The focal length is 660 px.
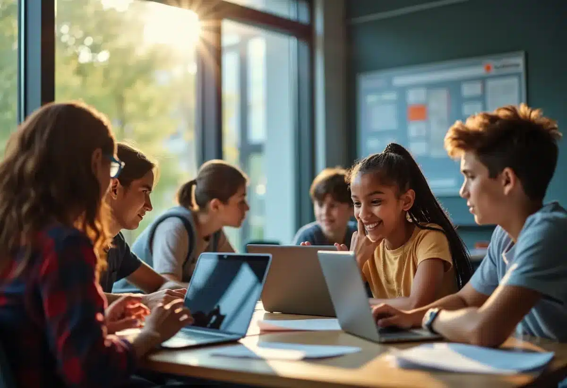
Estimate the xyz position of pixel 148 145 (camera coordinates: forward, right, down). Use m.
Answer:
(4.32, -0.88, -0.31)

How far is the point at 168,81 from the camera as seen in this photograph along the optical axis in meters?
4.38

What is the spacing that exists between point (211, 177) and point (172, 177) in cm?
134

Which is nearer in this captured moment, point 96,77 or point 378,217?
point 378,217

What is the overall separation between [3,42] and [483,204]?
250 centimetres

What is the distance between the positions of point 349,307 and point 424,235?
0.60m

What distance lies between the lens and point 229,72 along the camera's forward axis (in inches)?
193

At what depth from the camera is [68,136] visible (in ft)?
4.41

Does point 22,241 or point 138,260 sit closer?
point 22,241

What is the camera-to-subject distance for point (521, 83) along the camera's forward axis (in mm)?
4277

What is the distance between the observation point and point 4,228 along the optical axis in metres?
1.32

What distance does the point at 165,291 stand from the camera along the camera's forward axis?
6.35ft

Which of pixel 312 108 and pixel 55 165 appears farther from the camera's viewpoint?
pixel 312 108

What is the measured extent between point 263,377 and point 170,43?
11.0 feet

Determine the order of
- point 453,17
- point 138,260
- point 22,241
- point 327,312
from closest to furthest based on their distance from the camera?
point 22,241, point 327,312, point 138,260, point 453,17

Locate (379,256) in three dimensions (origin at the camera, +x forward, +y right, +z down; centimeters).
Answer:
(220, 32, 21)

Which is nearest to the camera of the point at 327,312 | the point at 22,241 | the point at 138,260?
the point at 22,241

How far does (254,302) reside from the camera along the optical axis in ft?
5.08

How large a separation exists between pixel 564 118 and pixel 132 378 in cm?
330

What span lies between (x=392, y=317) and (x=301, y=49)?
3729mm

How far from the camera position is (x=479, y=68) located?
4430 millimetres

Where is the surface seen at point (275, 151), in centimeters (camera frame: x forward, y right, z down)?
(511, -6, -33)

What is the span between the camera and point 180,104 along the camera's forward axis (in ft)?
14.7
